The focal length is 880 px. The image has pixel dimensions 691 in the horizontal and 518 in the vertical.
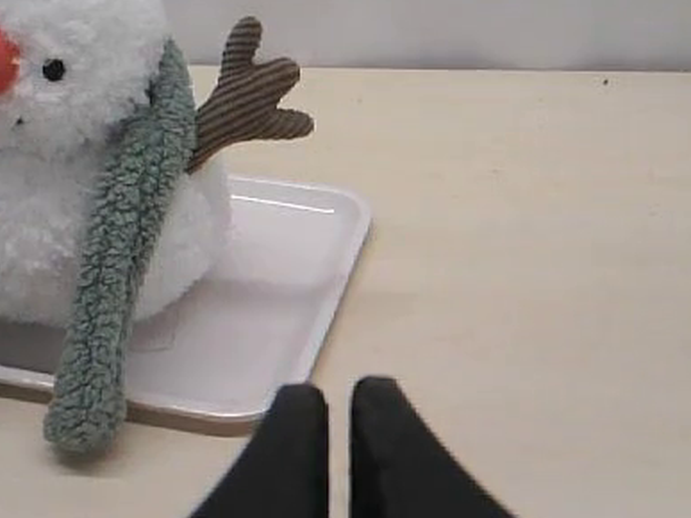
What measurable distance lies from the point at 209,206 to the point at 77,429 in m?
0.117

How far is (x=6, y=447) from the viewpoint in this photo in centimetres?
36.3

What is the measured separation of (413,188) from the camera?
1.784ft

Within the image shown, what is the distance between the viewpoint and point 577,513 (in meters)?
0.344

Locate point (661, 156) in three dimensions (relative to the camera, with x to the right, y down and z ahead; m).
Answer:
(0.203, -0.066, 0.579)

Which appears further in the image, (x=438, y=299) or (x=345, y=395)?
(x=438, y=299)

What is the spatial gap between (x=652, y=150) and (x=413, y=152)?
155mm

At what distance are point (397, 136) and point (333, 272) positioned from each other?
0.169 m

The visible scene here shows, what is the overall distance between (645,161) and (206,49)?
346 mm

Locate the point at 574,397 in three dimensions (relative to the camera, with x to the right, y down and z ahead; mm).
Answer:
(100, 61, 396)

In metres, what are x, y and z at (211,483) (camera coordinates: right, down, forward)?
(-0.053, 0.089, 0.350)

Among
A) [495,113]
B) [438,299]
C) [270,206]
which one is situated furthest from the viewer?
[495,113]

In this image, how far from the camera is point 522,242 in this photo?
19.50 inches

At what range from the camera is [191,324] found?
0.430m

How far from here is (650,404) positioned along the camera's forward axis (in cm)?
39.4

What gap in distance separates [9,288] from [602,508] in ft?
0.836

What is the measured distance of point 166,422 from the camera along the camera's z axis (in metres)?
0.378

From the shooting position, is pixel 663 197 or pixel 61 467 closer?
pixel 61 467

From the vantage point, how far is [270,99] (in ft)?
1.269

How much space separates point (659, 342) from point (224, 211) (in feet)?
0.708

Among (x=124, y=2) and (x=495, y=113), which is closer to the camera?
(x=124, y=2)

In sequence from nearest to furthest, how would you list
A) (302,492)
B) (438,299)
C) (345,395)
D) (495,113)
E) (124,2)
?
(302,492) < (124,2) < (345,395) < (438,299) < (495,113)

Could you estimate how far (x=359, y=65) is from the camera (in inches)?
27.72
